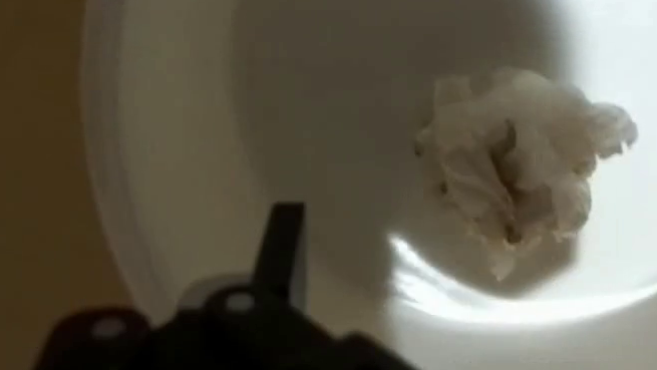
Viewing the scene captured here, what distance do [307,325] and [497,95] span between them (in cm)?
11.5

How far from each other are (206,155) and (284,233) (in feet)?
0.28

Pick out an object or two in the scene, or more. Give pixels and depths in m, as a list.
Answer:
- paper [531, 151]: 0.194 m

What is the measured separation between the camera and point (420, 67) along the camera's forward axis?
22.7 centimetres

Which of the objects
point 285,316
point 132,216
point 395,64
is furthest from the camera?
point 395,64

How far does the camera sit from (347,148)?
23.4cm

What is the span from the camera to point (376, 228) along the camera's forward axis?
242 mm

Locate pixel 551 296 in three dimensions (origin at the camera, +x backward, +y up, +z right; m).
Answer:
(-0.249, -0.038, 0.076)

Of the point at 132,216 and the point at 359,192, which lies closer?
the point at 132,216

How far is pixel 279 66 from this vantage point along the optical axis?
0.740 feet

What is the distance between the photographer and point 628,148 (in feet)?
0.77

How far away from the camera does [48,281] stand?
0.25 meters

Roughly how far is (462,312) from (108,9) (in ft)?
0.52

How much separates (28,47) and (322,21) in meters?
0.09

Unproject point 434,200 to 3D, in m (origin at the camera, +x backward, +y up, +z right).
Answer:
(-0.238, -0.005, 0.035)

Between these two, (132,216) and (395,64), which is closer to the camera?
(132,216)

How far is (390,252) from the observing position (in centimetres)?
24.4

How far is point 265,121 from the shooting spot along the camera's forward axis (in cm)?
23.0
